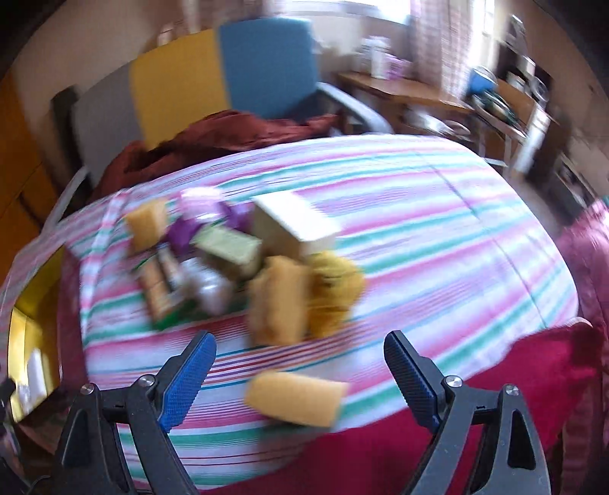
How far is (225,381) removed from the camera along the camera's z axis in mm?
200

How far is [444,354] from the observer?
19.7cm

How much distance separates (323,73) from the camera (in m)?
0.92

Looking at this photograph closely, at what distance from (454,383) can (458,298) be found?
215 mm

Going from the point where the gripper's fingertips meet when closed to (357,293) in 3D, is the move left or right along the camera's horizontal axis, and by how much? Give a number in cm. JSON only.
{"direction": "right", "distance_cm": 5.0}

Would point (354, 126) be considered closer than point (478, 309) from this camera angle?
No

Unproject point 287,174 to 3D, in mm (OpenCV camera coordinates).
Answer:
(-19, -158, 381)

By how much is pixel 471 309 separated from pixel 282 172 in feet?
1.18

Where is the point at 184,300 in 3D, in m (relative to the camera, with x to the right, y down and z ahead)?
(-0.128, 0.038, 0.236)

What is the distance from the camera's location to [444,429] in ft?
0.15

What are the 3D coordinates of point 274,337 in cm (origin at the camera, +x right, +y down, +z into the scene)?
(-2.0, 5.7, 18.0)

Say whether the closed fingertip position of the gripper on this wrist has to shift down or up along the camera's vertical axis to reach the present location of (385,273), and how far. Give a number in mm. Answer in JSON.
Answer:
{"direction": "up", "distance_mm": 28}

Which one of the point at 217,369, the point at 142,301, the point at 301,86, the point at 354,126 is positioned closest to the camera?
the point at 217,369

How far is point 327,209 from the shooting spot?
326 mm

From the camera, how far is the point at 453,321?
0.711 ft

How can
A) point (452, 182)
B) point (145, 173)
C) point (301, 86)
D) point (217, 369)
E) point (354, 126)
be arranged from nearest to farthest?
1. point (217, 369)
2. point (452, 182)
3. point (145, 173)
4. point (301, 86)
5. point (354, 126)

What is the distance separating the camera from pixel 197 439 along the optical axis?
16.2cm

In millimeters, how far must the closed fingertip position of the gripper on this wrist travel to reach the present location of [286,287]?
66

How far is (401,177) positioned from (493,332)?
0.29m

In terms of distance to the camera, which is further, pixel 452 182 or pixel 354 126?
pixel 354 126

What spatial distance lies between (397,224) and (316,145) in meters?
0.25

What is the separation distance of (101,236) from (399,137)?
2.255 ft

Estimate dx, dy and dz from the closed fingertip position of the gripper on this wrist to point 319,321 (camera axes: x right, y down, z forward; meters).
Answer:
(0.017, 0.014, 0.079)

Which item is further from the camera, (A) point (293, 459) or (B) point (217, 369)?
(B) point (217, 369)

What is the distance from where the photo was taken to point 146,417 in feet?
0.16

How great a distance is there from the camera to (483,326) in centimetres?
20.6

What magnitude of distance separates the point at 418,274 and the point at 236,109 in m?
0.90
